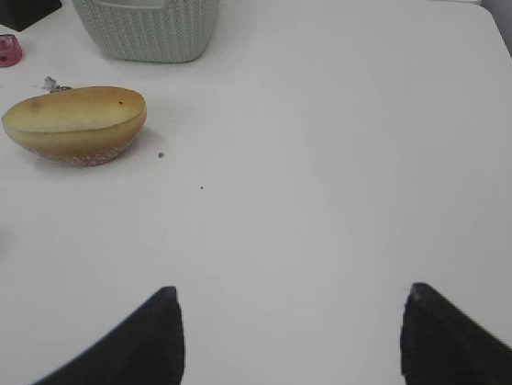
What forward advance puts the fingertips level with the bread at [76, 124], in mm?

about 283 millimeters

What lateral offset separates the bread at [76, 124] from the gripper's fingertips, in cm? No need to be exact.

18 centimeters to the left

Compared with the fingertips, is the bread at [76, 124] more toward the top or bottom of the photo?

top

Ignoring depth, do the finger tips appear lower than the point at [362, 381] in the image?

no

